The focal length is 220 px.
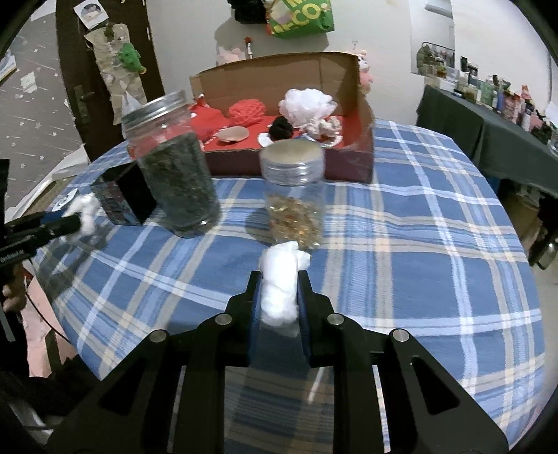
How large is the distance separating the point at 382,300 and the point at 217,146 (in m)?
0.328

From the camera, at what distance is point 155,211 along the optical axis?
235mm

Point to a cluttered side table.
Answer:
[488, 115]

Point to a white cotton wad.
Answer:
[280, 283]

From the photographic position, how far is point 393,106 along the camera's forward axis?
1.011 metres

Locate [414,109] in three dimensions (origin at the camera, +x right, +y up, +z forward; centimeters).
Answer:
(82.4, 68.0, 96.8)

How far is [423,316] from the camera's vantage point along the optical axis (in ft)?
0.352

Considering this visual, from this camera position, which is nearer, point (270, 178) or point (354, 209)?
point (270, 178)

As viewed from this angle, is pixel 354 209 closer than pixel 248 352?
No

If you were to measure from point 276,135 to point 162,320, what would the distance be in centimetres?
29.3

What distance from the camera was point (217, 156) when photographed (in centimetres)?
23.6

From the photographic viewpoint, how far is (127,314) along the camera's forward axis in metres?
0.136

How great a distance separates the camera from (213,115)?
1.440 ft

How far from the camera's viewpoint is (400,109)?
3.298ft

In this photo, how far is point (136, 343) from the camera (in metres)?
0.117

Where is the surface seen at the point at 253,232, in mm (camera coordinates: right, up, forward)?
(-21, -8, 189)

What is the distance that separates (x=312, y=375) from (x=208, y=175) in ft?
0.574

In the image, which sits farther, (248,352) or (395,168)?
(395,168)
